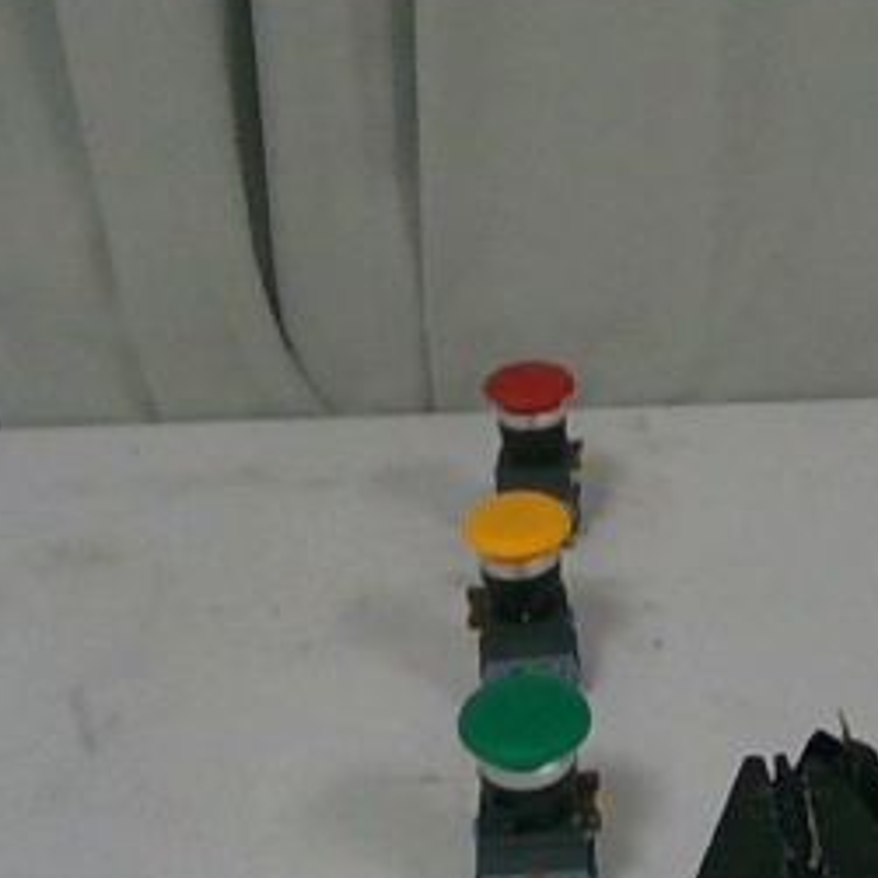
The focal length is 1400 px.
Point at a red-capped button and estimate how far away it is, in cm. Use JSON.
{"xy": [526, 386], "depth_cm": 58.2}
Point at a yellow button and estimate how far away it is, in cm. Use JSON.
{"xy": [519, 526], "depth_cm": 48.5}
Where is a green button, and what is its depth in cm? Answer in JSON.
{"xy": [519, 718], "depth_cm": 39.5}
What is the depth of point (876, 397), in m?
0.713
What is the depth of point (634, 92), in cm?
60.6
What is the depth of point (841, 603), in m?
0.567
